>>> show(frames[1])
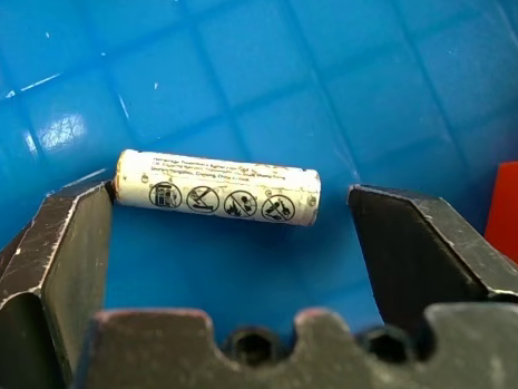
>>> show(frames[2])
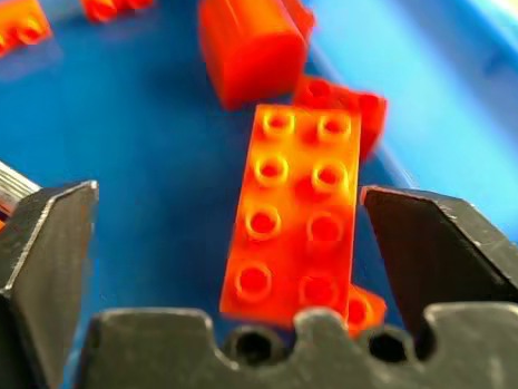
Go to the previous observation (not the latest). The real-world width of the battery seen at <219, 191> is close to 0.012m.
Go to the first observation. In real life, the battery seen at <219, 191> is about 0.045m long.
